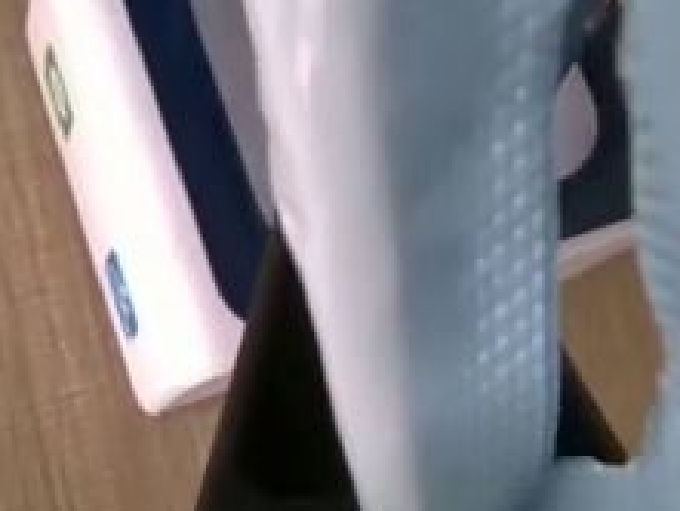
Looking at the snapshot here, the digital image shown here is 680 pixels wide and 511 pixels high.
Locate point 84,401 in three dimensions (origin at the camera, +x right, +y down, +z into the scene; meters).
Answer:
(-0.053, 0.030, 0.204)

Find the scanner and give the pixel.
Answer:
[149,155]

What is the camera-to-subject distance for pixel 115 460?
203 millimetres

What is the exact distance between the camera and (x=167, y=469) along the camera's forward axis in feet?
0.673

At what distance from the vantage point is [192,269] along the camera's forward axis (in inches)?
6.42

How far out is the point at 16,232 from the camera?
8.21 inches

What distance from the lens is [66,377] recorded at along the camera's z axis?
0.204 m

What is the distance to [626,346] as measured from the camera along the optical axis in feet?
0.796

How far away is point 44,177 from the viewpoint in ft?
0.697

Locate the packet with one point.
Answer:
(536, 60)

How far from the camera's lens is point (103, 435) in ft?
0.667
